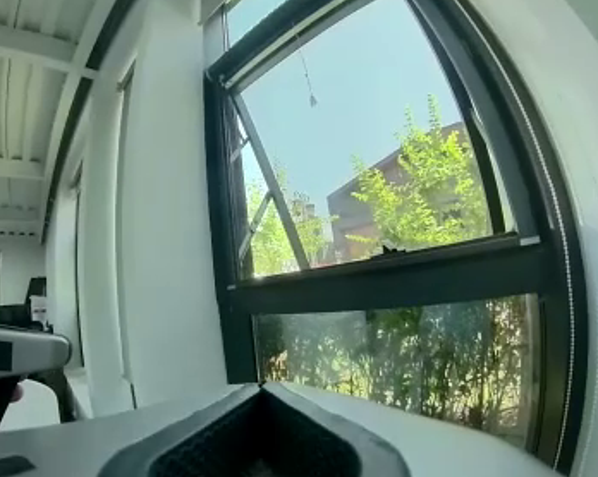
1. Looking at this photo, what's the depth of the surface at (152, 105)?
64.8 cm.
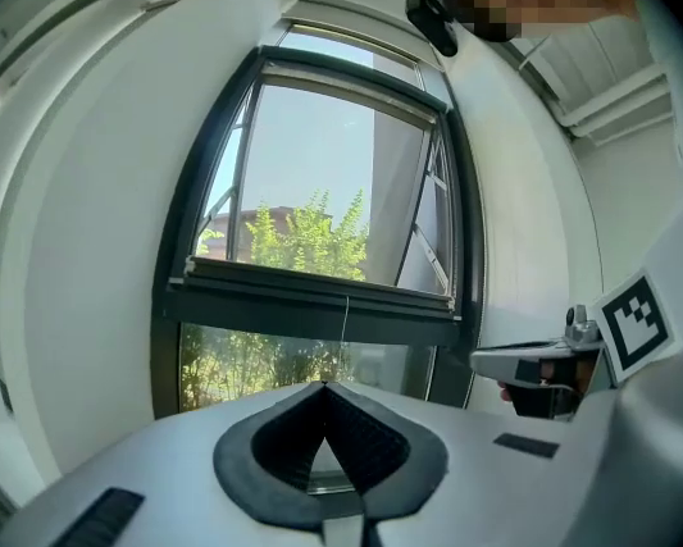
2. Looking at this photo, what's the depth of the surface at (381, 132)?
64.2 cm.
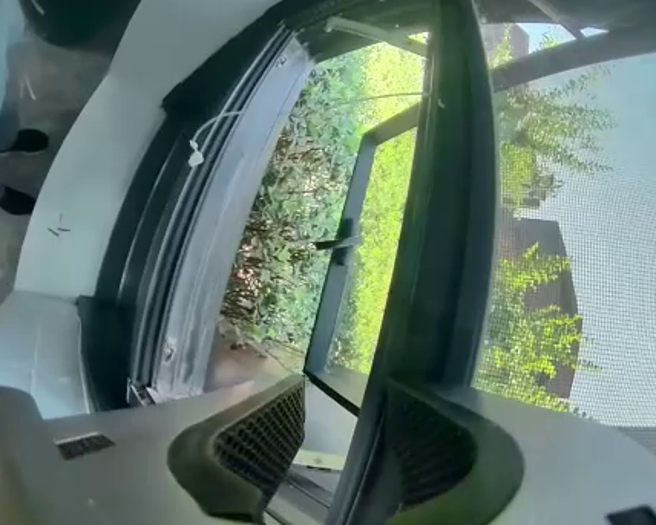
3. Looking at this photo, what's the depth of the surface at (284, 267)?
58.8 cm.
